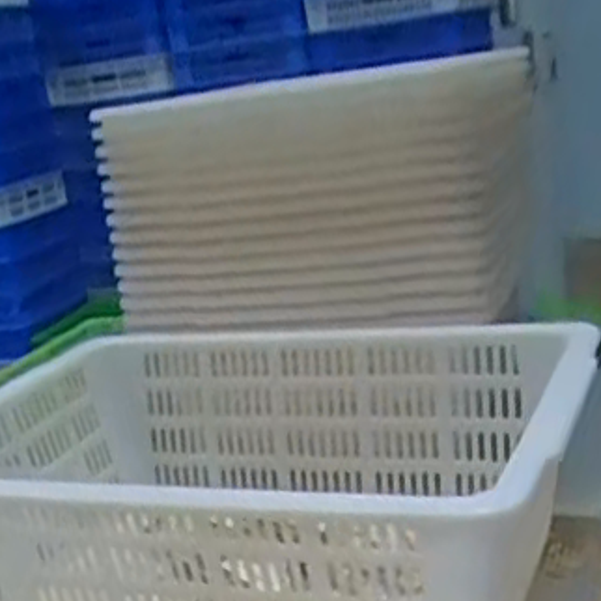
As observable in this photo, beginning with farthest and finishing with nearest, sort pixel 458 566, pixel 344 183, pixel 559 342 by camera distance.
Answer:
pixel 344 183 → pixel 559 342 → pixel 458 566

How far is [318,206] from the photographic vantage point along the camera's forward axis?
1.144 metres

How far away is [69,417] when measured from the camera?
1152 mm

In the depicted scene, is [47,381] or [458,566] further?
[47,381]

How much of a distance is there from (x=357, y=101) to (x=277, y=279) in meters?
0.204

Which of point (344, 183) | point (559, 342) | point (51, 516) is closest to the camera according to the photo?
point (51, 516)

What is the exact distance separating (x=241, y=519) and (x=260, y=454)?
1.394 feet

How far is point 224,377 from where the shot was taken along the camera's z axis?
1.176 m

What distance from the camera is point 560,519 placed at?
101.7 cm

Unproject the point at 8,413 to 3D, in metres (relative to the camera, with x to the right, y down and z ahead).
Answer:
(-0.298, 0.115, 1.082)

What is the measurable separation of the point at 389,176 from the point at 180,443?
366 millimetres

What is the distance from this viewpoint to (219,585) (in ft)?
2.539

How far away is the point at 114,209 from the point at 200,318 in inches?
6.91

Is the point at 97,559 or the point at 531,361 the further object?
the point at 531,361

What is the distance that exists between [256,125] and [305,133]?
0.058 m

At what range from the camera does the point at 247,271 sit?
3.933 feet

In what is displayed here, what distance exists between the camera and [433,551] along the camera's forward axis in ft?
2.208

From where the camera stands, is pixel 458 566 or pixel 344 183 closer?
pixel 458 566

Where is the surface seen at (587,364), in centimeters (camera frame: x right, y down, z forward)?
(23.7, 5.4, 90.8)

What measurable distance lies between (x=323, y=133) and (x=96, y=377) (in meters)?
0.365

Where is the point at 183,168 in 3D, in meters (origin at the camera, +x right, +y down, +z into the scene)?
(-0.132, -0.147, 1.225)

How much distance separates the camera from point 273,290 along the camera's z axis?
1.181m

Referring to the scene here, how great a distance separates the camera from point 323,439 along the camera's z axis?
1.114 m
